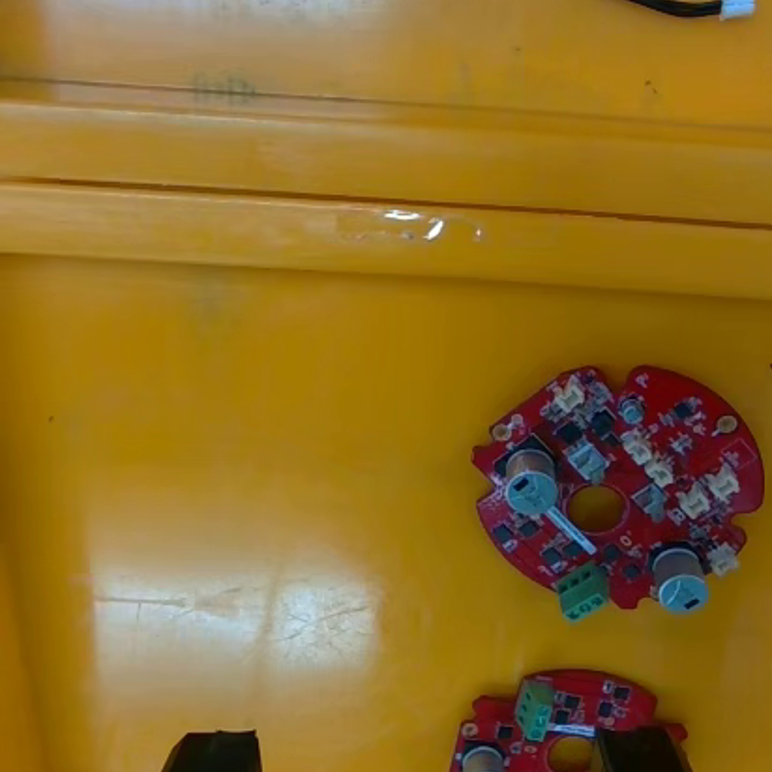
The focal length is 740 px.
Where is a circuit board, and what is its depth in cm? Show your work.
Position in the image: (675, 458)
Edges: (487, 532), (750, 433)
Apparent span = √((750 - 487)² + (532 - 433)²) = 281 px
True span ≈ 9.1 cm
Distance from the camera = focal length · true span / apparent span = 740 · 9.1 / 281 = 24.0 cm
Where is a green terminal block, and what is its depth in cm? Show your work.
Position in the image: (589, 587)
Edges: (560, 605), (606, 577)
Apparent span = √((606 - 560)² + (605 - 577)²) = 54 px
True span ≈ 1.9 cm
Distance from the camera = focal length · true span / apparent span = 740 · 1.9 / 54 = 26.0 cm
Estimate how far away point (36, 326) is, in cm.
23.1
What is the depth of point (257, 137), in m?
0.150
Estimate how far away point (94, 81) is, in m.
0.206
